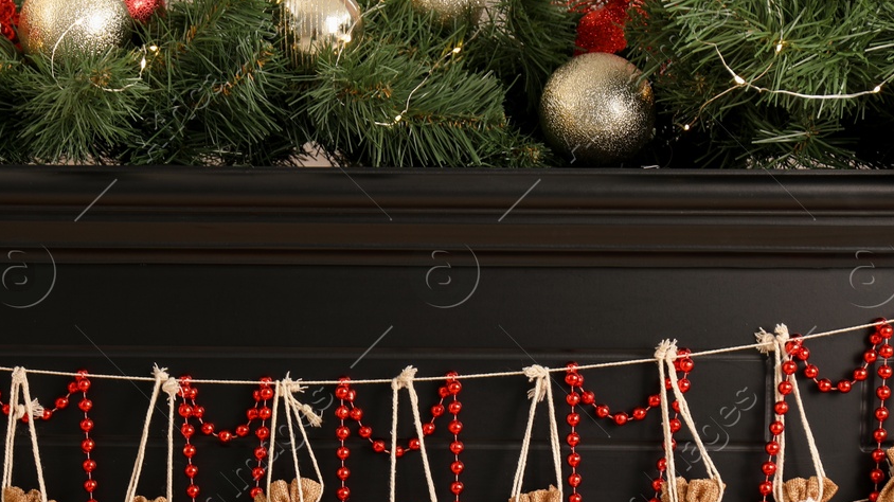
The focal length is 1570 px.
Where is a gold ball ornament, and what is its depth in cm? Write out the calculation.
Location: (599, 109)
Endpoints: (541, 97), (655, 123)
Size in pixels = sqrt((655 - 541)^2 + (123 - 97)^2) = 117 px
Real size ≈ 8.4 cm
Depth = focal length * real size / size in pixels = 1570 * 8.4 / 117 = 112.7 cm
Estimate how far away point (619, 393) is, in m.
1.161
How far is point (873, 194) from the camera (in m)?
1.109
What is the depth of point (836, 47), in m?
1.071
